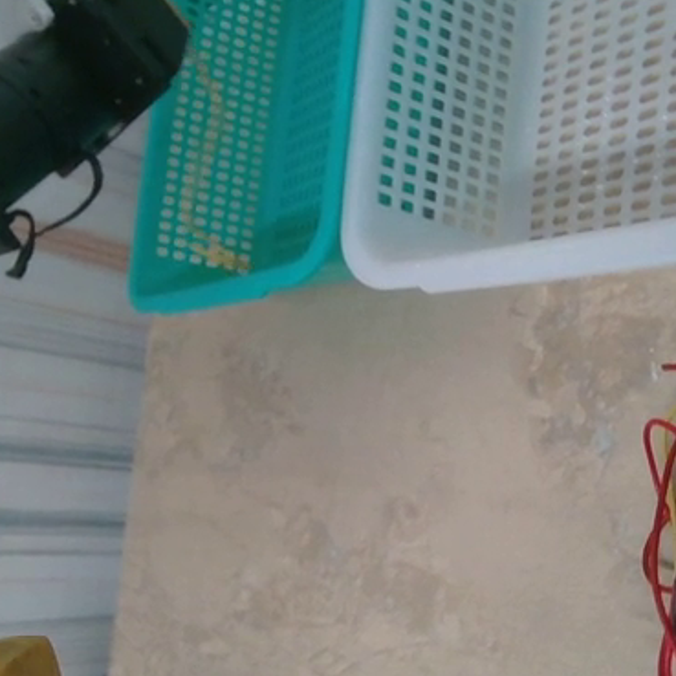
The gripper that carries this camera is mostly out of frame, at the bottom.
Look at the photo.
Compute the distance between the fingertips and the white basket @ (559, 127). Use inches.
Straight-line range from the fingertips to the white basket @ (559, 127): 15.1 inches.
